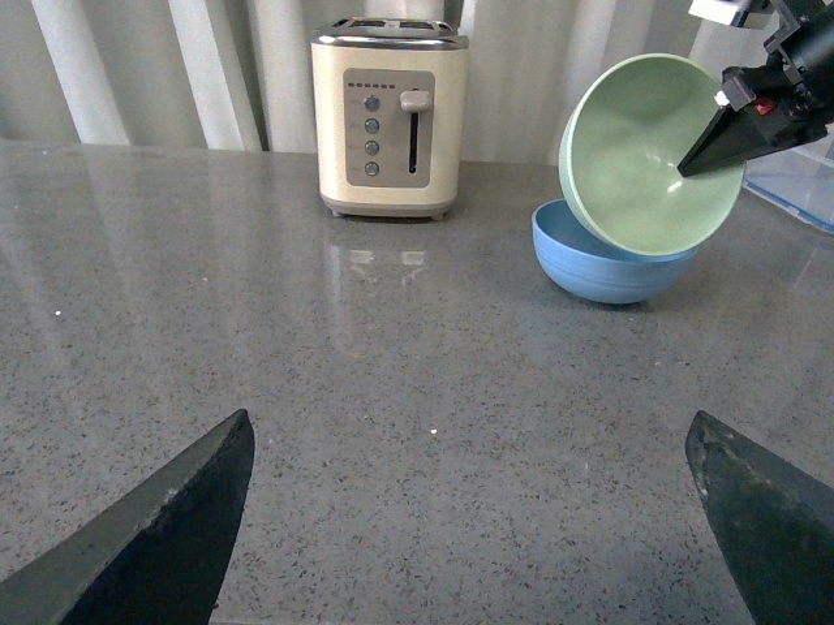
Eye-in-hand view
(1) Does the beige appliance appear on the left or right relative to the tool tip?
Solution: left
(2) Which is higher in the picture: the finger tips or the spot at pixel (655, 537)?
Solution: the finger tips
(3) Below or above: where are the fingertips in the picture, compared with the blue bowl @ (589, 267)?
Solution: below
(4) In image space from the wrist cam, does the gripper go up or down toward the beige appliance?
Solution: up
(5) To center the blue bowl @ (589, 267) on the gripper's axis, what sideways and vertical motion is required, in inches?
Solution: right by 4.8 in / down by 3.6 in
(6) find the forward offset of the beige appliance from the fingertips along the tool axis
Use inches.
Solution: around 17.6 in
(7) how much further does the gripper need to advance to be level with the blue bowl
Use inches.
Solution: around 11.0 in
